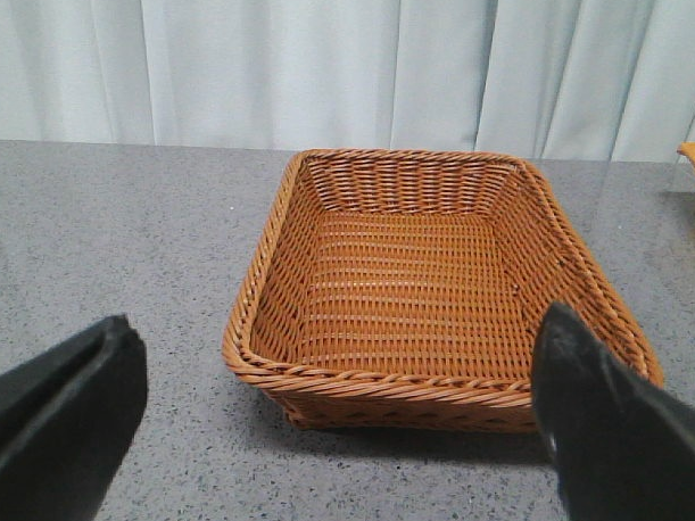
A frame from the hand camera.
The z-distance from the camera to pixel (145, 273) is 49 cm.
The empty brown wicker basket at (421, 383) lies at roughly 29 cm from the camera.
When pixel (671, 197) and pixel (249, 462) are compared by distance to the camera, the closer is pixel (249, 462).
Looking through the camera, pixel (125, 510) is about 30 cm away.
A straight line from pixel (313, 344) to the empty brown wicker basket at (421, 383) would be 13 cm long.
